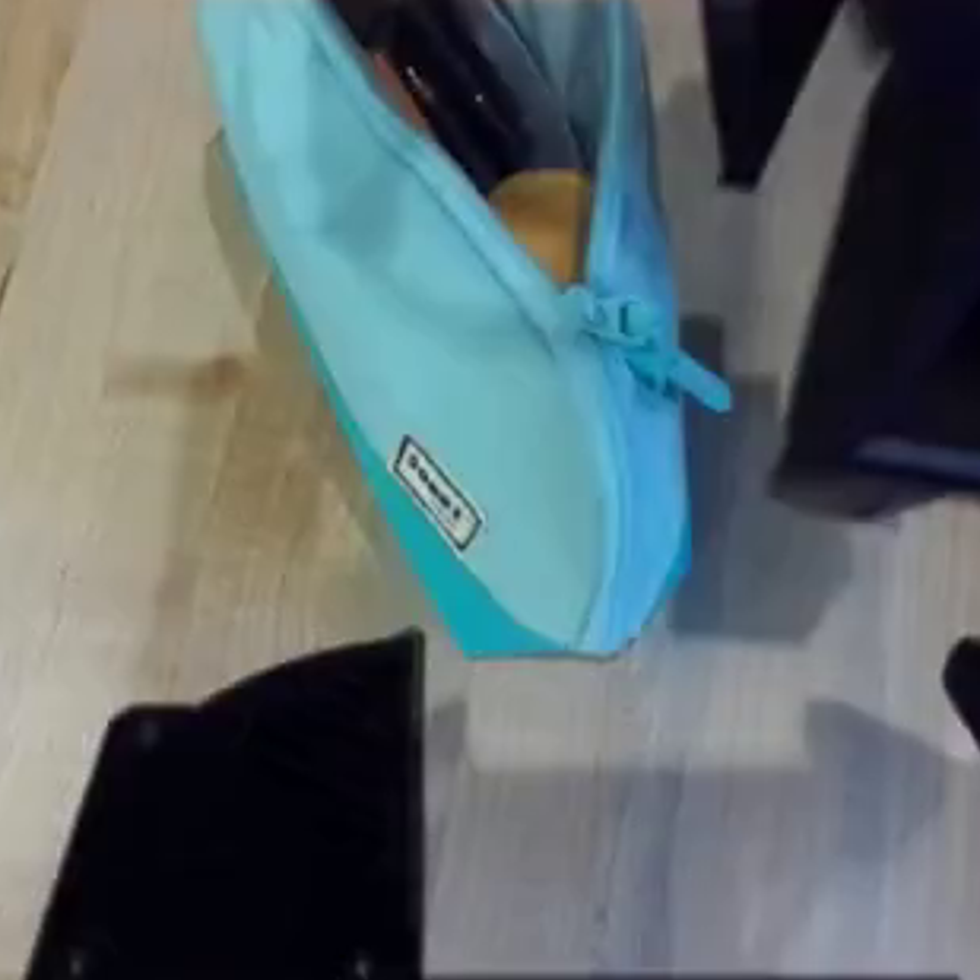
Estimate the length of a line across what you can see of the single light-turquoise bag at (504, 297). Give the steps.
True size ≈ 10.7 cm
Edge pixels: (305, 347), (668, 258)
Apparent size = √((668 - 305)² + (347 - 258)²) = 374 px
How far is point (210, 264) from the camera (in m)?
0.39
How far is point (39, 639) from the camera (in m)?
0.36
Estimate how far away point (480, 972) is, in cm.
32.1
